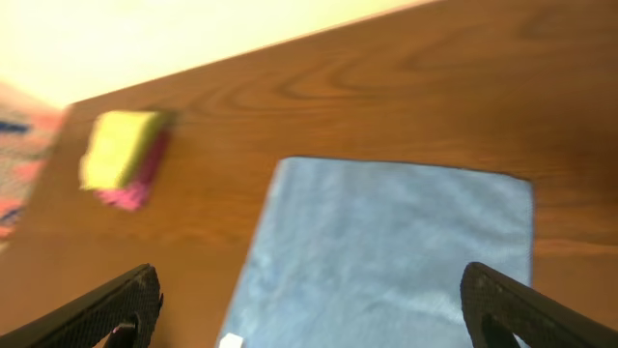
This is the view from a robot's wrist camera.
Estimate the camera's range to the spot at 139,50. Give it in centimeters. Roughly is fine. 64 cm
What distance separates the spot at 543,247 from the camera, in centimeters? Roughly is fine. 28 cm
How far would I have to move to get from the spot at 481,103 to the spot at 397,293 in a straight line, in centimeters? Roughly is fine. 23 cm
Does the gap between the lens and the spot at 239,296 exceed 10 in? yep
